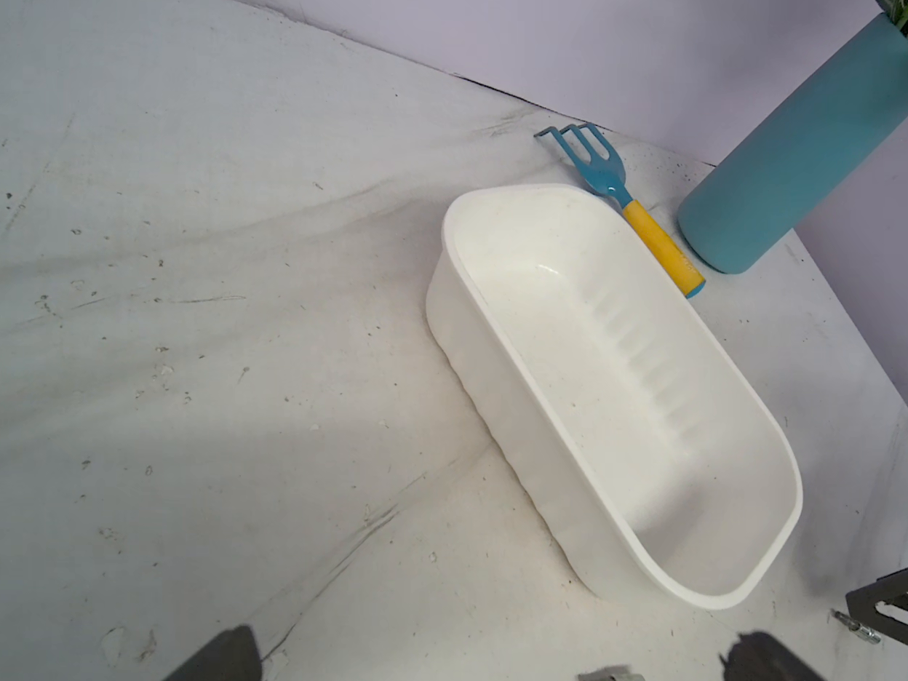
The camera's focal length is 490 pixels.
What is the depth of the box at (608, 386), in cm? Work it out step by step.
Actual span ≈ 24.4 cm
Edge pixels: (488, 188), (740, 602)
Span in pixels = √((740 − 488)² + (602 − 188)²) = 485 px
Depth = focal length × actual span ÷ span in pixels = 490 × 24.4 ÷ 485 = 24.7 cm
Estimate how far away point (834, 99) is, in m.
0.404
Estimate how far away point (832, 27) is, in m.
0.547
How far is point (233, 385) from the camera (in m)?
0.236
